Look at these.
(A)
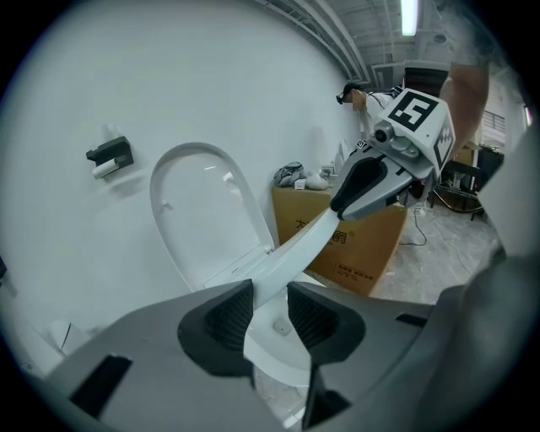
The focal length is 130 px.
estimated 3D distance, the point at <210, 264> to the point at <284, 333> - 49.8 cm
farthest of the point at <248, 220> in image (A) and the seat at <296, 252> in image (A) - The point at <248, 220> in image (A)
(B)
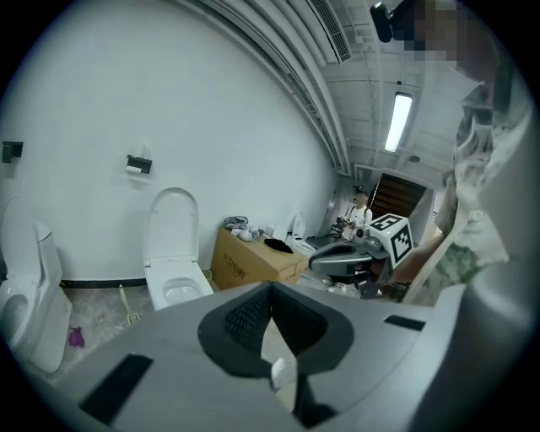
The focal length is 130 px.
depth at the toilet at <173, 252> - 79.2 cm
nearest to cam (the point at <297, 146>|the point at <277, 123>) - The point at <277, 123>
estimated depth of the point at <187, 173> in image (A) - 39.0 cm
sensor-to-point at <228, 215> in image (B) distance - 138.7 cm
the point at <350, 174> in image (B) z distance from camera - 351.2 cm
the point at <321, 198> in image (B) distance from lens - 337.5 cm
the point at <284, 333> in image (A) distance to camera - 49.4 cm
